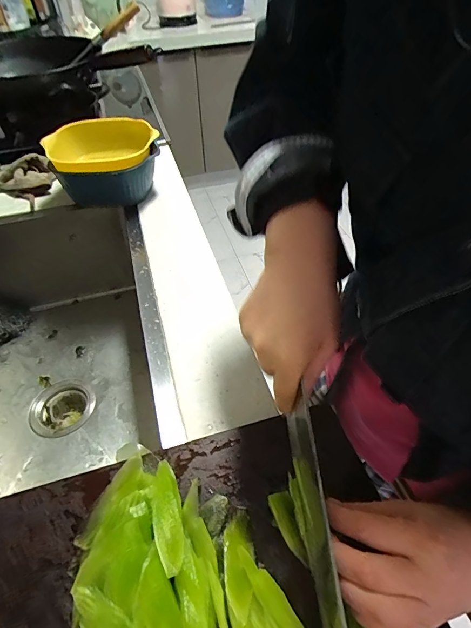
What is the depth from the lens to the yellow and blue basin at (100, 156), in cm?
67.6
